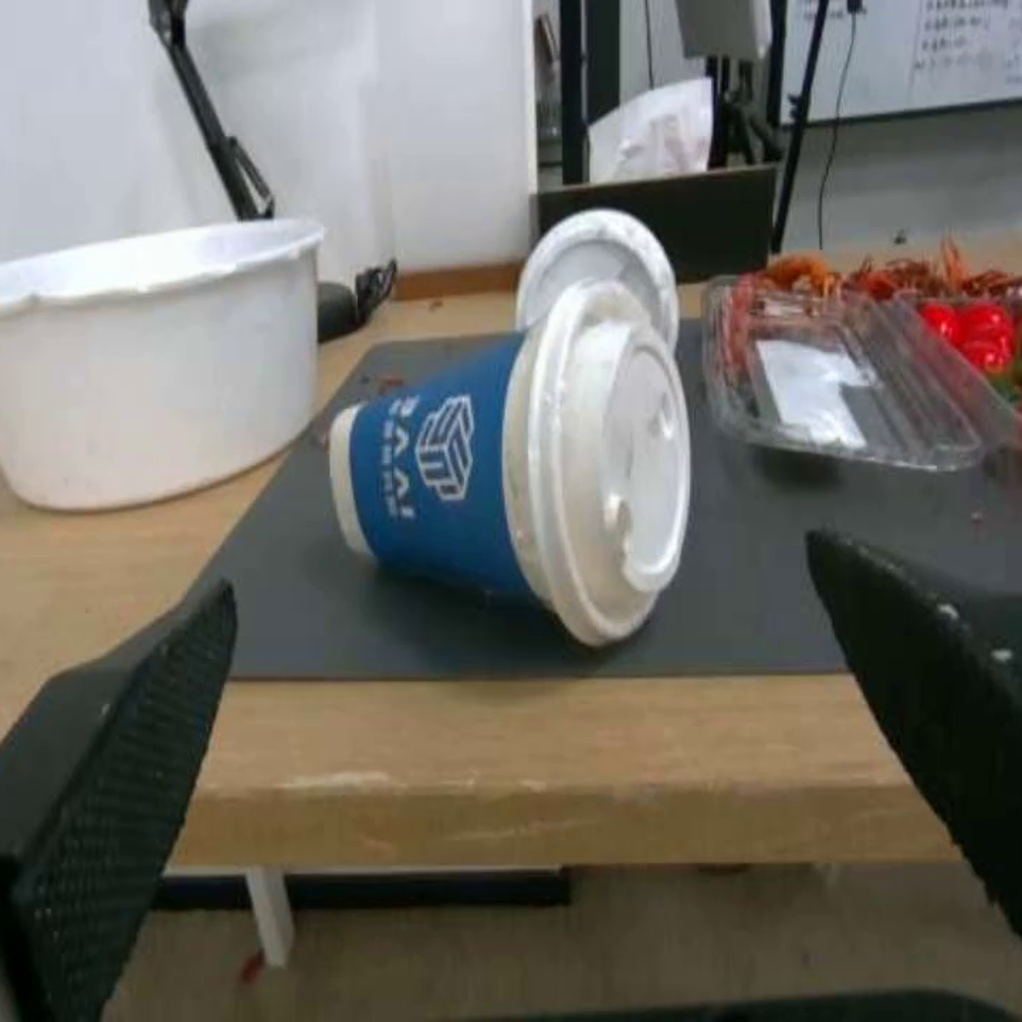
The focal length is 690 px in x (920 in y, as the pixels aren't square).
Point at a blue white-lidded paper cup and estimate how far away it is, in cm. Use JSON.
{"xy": [528, 477], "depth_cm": 20.0}
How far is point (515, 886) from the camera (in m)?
1.110
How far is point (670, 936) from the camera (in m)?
1.047
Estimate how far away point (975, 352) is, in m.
0.354
